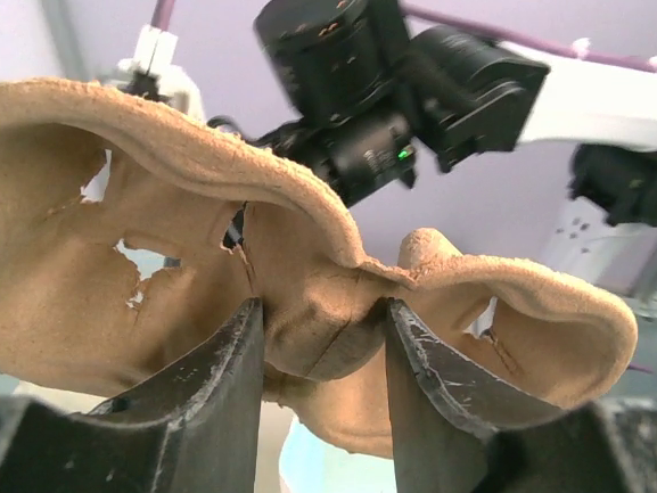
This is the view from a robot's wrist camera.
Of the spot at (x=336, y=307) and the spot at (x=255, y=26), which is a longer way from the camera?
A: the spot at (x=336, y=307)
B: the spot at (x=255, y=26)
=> B
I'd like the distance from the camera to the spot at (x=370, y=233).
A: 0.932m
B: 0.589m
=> A
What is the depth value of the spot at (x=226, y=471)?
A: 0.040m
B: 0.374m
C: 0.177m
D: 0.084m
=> D
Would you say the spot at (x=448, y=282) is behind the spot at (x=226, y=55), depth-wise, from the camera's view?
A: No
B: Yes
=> A
